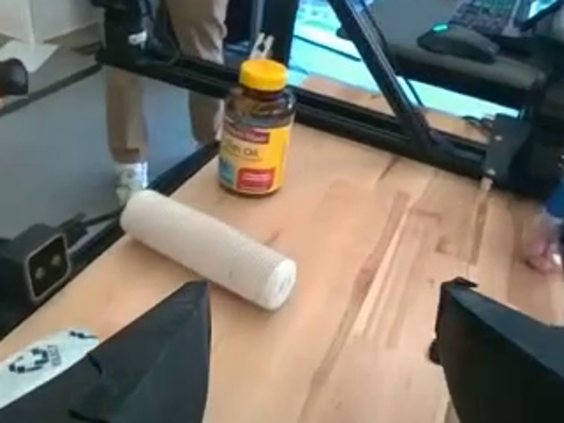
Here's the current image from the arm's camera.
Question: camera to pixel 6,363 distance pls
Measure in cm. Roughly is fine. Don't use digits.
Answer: Thirty-five centimetres.

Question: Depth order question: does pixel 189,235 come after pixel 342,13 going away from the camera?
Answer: No.

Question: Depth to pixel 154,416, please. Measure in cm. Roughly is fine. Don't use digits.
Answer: Seven centimetres.

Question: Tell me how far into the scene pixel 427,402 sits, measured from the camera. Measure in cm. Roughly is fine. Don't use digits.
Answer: Forty-three centimetres.

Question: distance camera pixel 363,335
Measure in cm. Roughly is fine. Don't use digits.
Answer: Forty-seven centimetres.

